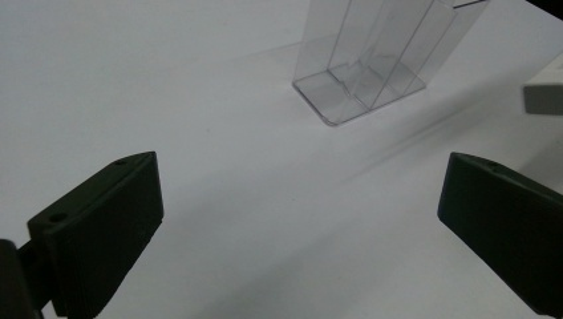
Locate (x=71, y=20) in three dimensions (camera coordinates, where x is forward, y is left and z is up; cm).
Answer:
(26.4, 19.3, 12.8)

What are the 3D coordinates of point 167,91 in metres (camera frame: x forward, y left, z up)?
(0.232, 0.091, 0.055)

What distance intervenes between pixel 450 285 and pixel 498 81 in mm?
256

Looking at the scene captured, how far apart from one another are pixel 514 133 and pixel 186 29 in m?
0.330

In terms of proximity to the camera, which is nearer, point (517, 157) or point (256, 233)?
point (256, 233)

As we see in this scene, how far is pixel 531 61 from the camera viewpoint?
1.162 ft

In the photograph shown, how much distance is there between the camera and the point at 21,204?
162mm

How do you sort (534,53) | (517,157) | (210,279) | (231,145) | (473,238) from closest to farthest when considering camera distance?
(473,238) < (210,279) < (231,145) < (517,157) < (534,53)

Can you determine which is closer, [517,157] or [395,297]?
[395,297]

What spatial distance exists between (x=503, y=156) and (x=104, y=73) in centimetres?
34.4

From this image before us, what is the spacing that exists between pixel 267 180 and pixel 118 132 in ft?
0.362

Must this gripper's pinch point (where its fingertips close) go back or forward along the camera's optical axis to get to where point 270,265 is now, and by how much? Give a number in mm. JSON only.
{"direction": "forward", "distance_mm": 52}

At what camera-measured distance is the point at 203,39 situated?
0.277 m

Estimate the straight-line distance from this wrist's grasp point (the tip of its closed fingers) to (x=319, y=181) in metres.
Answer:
0.091

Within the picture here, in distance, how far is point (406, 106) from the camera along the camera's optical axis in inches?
10.36

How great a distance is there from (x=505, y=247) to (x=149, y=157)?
99 millimetres

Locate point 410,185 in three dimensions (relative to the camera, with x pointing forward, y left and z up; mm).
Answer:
(212, -97, -19)

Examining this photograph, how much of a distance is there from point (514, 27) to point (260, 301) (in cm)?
49.9

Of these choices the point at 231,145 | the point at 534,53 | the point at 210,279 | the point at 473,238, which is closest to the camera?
the point at 473,238

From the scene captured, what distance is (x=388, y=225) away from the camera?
190mm

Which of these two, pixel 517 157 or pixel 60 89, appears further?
pixel 517 157

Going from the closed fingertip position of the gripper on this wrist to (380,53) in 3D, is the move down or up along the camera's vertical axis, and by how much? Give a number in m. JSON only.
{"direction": "up", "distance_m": 0.074}

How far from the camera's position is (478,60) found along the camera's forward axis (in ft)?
1.103

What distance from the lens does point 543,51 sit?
0.375 metres

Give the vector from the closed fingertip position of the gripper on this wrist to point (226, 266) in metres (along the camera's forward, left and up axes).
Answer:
(0.048, 0.041, -0.053)

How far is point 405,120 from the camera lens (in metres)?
0.253

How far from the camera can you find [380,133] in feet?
0.780
